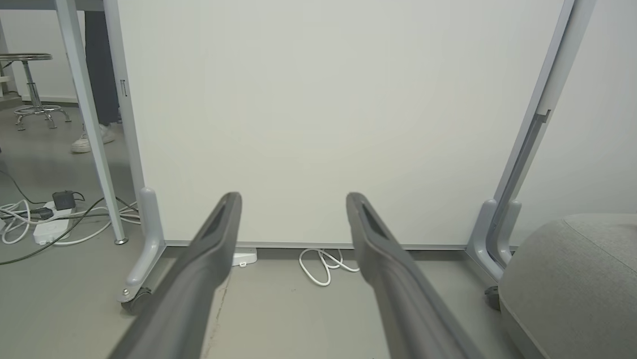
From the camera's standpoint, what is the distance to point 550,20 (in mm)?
637

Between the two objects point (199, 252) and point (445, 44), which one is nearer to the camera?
point (199, 252)

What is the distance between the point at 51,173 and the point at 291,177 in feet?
4.566

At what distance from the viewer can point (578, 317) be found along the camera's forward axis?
46.1cm

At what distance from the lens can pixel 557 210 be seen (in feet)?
2.858

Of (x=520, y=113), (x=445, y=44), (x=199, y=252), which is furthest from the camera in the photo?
(x=520, y=113)

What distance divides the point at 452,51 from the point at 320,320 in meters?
0.710

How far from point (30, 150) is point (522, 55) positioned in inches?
94.03

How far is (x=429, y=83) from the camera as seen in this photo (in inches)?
26.43

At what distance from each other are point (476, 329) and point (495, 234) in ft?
1.018

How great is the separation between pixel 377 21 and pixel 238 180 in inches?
19.61

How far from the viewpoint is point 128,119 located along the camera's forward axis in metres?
0.629

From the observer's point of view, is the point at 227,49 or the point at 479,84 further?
the point at 479,84

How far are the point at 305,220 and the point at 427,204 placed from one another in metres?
0.355

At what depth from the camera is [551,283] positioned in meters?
0.522

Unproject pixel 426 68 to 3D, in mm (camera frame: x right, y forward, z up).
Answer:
(252, 656, 259)

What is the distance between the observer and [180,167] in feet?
2.272

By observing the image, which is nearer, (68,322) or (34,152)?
(68,322)

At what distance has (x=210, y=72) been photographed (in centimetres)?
60.8

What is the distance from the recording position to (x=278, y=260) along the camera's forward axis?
0.865m

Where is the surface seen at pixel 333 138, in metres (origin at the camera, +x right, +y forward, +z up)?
(0.039, 0.702, 0.104)

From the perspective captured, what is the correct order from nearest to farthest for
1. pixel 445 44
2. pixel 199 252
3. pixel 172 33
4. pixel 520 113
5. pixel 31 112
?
pixel 199 252 < pixel 172 33 < pixel 445 44 < pixel 520 113 < pixel 31 112

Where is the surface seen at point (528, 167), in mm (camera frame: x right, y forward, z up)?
(587, 794, 35)
